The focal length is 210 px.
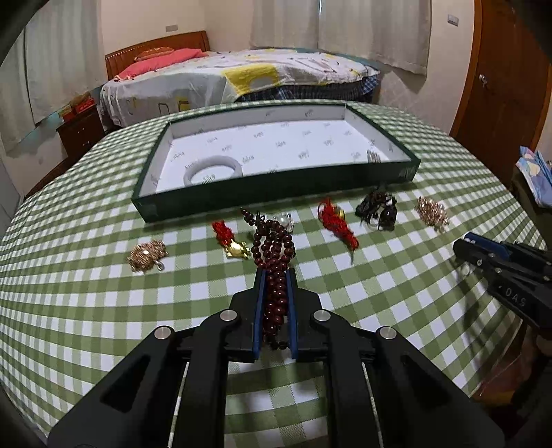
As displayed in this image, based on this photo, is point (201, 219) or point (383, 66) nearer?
point (201, 219)

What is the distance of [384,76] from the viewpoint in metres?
1.232

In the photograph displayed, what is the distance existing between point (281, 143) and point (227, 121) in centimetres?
11.3

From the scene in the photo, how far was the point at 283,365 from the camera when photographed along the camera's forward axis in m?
0.112

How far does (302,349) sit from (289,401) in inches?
2.89

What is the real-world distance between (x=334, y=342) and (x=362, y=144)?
12.27 inches

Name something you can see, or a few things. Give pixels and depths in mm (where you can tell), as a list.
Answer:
- white bangle (212, 169)
- dark green tray (276, 192): 204 mm
- green checked tablecloth (103, 309): 125 mm
- gold brooch (147, 256): 157 mm

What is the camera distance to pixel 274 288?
0.355ft

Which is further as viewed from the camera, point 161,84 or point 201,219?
point 161,84

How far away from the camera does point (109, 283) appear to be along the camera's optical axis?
0.142m

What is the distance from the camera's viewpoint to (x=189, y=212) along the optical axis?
196 mm

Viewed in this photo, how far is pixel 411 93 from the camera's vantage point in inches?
46.48

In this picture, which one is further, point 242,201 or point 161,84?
point 161,84

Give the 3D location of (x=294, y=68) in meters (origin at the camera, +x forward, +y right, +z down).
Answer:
(0.646, 0.068, -0.577)

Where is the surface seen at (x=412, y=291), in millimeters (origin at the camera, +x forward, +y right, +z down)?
(142, 112, 56)

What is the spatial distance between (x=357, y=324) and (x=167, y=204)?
0.188m

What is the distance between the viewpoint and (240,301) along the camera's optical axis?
0.291ft

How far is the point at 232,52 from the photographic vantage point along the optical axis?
1716 mm
